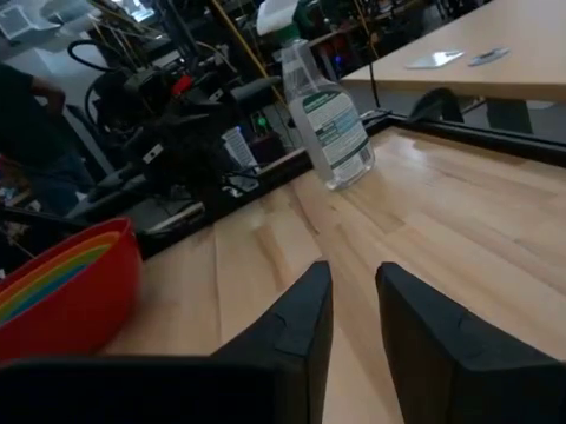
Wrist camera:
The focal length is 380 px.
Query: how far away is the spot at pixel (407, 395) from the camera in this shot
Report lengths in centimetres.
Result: approximately 8 cm
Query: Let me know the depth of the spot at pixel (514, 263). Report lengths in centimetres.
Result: approximately 29 cm
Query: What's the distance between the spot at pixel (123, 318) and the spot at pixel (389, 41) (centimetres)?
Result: approximately 468 cm
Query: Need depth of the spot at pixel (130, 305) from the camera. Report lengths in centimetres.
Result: approximately 53 cm
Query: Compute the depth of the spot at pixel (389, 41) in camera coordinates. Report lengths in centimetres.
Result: approximately 441 cm
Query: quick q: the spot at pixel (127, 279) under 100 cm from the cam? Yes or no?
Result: yes
